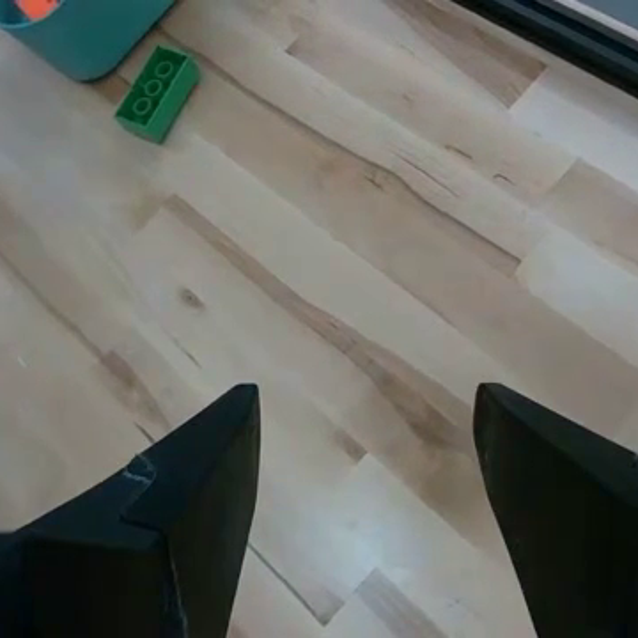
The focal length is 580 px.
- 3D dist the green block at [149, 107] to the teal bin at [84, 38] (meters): 0.069
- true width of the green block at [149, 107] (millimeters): 39
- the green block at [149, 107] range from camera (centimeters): 40.8
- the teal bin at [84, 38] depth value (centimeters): 40.9
